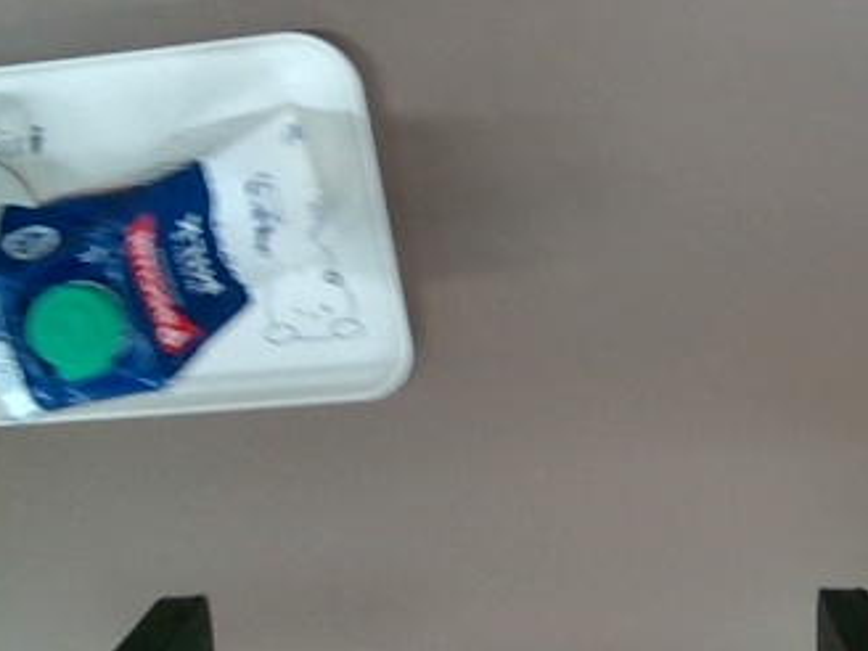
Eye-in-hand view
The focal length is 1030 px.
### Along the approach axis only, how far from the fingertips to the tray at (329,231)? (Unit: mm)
Around 425 millimeters

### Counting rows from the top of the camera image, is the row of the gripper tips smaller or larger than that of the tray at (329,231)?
Larger

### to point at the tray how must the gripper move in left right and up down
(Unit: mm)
Left 129 millimeters, then up 13 millimeters

